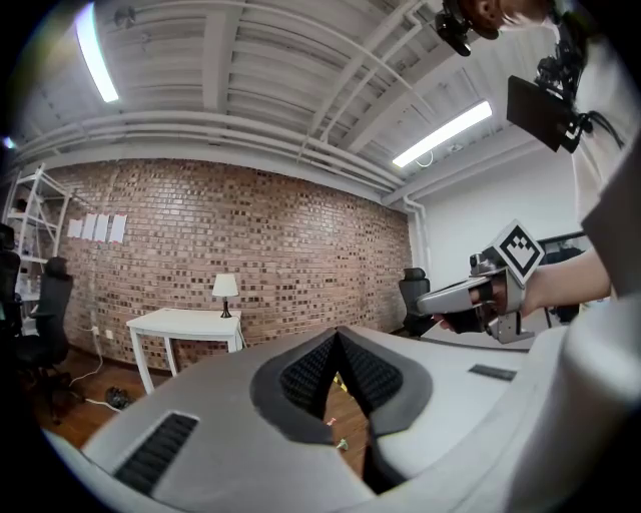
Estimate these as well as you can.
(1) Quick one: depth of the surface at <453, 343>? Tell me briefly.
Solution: Somewhere near 1.7 feet.
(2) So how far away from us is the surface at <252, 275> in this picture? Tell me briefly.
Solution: That's 4.6 feet.
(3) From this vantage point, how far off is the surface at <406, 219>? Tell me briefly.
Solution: Its depth is about 9.2 feet.
